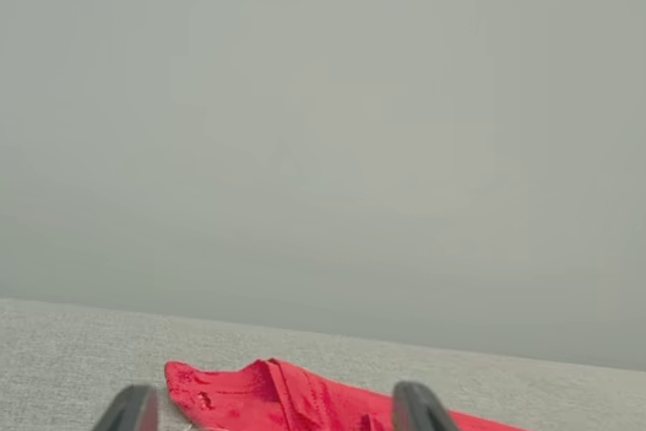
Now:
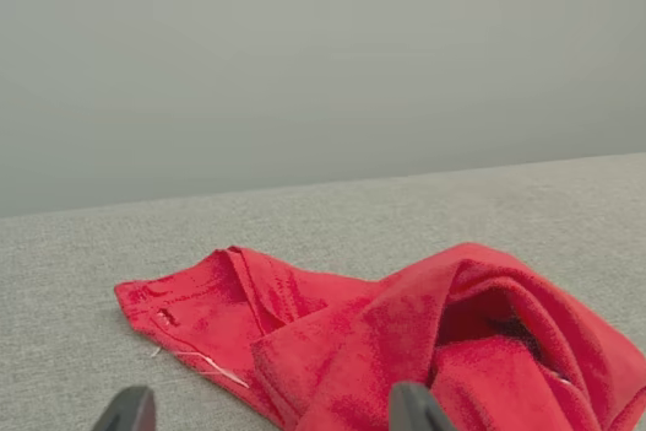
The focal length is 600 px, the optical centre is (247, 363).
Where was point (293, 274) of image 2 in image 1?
[328, 387]
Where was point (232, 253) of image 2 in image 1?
[271, 365]
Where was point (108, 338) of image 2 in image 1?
hidden
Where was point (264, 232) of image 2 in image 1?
[306, 360]
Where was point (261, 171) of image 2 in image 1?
[317, 328]
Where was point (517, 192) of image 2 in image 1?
[552, 380]
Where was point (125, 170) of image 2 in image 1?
[196, 301]
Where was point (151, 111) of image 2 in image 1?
[230, 256]
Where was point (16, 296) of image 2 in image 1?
[74, 360]
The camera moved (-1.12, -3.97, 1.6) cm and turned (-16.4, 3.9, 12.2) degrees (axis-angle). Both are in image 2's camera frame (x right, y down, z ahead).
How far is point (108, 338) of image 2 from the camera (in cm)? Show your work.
Match in image 1: hidden, so can't triangulate
Depth by eye ≈ 28.9 cm
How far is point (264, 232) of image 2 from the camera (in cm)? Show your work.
Match in image 1: (306, 360)
Lens distortion: small
Without the rotation = (306, 360) rotated by (16.4, -3.9, -12.2) degrees = (246, 176)
Parallax in y = 176 − 232 = -56 px
Pixels from centre = 176 − 363 = -187 px
Depth = (focal length × move down − pixels from centre × move ahead) / parallax = (600 × (-3.97) − (-187) × 1.6) / (-56) = (-2382 − (-299.2)) / (-56) = -2082.8 / (-56) = 37.2 cm
